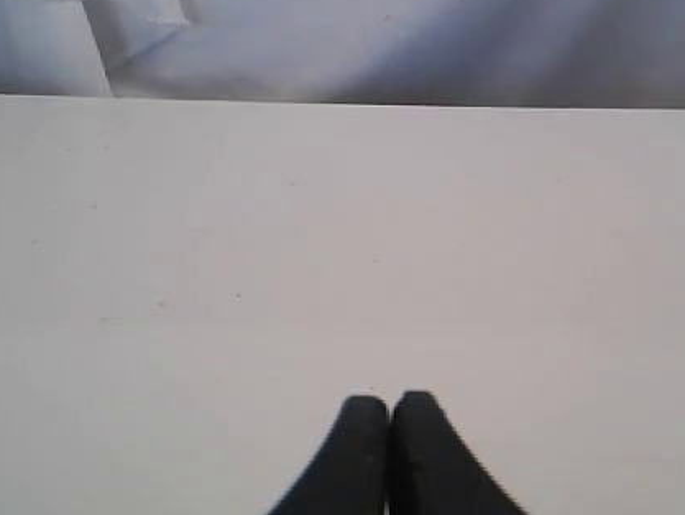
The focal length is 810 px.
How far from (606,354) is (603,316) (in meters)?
0.03

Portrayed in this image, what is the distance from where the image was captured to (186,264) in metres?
0.49

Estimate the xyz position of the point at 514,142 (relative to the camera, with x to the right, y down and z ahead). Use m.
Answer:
(0.134, -0.089, 0.624)

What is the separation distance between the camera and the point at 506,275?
47.0cm

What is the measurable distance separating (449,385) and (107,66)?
0.63m

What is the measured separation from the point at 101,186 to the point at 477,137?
0.930 ft

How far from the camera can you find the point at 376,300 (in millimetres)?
455

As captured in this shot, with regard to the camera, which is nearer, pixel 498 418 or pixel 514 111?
pixel 498 418

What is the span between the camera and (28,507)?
343mm

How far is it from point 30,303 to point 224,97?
0.46 m

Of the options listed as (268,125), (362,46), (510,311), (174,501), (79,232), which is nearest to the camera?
(174,501)

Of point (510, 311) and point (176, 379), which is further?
point (510, 311)

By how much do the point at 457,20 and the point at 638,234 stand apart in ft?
1.20

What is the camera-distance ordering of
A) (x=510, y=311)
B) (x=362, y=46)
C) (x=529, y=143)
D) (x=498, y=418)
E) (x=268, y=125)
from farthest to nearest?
(x=362, y=46)
(x=268, y=125)
(x=529, y=143)
(x=510, y=311)
(x=498, y=418)

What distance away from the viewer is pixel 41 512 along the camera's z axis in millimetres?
341

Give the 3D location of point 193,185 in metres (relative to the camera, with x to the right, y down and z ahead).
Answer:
(-0.106, -0.051, 0.580)

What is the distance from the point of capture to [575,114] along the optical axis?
66.6 cm

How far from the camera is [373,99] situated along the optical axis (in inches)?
33.09

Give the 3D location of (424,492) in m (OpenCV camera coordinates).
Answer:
(0.009, 0.025, 0.086)

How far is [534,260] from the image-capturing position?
0.48m

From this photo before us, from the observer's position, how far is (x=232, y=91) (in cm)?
87.0

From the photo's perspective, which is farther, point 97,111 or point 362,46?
point 362,46
